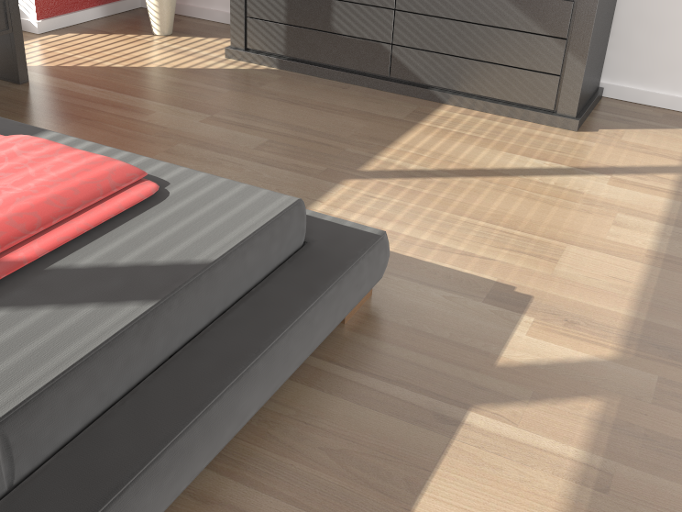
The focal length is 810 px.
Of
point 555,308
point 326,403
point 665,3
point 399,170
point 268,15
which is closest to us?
point 326,403

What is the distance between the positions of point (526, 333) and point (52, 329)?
1141 mm

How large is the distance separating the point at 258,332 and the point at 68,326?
0.38 m

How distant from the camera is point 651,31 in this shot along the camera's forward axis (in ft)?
11.7

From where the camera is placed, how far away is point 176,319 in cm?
156

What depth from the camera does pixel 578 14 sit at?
10.3 ft

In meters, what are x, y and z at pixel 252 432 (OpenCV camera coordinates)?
(-0.18, 0.36, 1.67)

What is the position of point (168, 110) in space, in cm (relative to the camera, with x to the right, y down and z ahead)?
(-70, -59, 329)

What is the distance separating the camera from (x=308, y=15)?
3700 millimetres

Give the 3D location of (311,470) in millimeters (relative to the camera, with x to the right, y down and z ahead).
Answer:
(-57, 414, 1588)

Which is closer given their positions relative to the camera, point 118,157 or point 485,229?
point 118,157

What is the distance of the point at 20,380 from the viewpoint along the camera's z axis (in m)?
1.30

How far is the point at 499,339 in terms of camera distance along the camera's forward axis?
2.00m

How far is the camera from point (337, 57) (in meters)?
3.72

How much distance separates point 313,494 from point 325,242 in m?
0.67

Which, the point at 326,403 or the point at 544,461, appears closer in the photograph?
the point at 544,461

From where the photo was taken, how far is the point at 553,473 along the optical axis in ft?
5.27

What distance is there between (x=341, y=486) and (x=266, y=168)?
1508 millimetres

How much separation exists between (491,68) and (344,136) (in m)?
0.75

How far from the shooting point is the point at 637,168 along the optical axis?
302 cm

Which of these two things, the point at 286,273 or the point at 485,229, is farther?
the point at 485,229

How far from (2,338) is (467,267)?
1307 millimetres

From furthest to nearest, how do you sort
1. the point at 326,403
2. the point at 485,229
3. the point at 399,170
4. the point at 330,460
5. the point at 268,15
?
the point at 268,15, the point at 399,170, the point at 485,229, the point at 326,403, the point at 330,460
